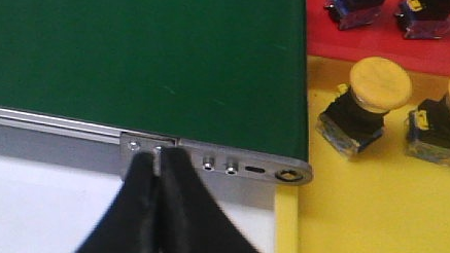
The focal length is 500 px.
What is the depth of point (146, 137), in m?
0.296
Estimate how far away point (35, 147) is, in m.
0.362
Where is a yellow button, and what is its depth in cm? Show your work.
Position in the image: (381, 84)
Edge pixels: (353, 93), (406, 73)
Apparent size = √((406 − 353)² + (93 − 73)²) = 57 px
Actual size ≈ 3.7 cm
Depth = focal length × actual size / apparent size = 500 × 3.7 / 57 = 32.5 cm
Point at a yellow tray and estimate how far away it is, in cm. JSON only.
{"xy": [386, 230], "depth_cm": 33.5}
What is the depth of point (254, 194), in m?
0.348
